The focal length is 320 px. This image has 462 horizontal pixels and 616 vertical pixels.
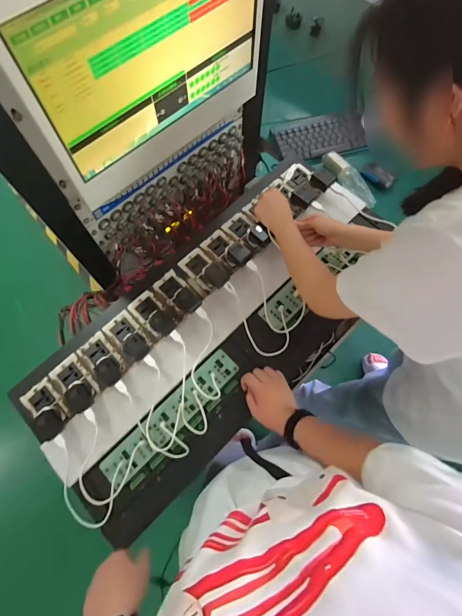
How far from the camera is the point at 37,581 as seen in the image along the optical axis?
1744 millimetres

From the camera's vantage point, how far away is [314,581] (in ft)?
0.79

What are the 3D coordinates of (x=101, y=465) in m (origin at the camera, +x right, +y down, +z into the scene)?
(-0.250, 0.299, 0.606)

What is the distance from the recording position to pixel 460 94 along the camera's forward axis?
12.62 inches

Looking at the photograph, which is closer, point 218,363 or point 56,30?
point 56,30

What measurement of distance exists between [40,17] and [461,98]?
458 millimetres

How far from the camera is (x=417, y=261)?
1.230 feet

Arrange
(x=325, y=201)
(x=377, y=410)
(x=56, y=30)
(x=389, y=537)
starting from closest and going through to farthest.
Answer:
(x=389, y=537) < (x=56, y=30) < (x=377, y=410) < (x=325, y=201)

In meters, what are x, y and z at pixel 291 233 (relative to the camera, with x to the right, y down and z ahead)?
(0.117, -0.148, 0.635)

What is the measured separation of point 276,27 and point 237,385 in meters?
1.33

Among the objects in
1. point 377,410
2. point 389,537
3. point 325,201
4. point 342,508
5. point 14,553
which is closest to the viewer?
point 389,537

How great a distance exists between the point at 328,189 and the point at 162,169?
0.39 m

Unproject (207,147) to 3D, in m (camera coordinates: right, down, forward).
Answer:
(-0.062, -0.402, 0.776)

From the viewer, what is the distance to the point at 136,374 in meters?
0.65

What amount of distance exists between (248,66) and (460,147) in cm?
47.1

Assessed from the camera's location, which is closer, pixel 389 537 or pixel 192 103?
pixel 389 537

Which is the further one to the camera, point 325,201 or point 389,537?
point 325,201

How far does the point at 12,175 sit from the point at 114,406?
449 mm

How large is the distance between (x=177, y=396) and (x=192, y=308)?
18.3cm

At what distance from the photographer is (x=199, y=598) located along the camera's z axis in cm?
25.2

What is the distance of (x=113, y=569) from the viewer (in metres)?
0.46

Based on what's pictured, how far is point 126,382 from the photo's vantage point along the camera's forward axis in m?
0.65

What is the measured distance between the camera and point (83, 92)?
0.43m
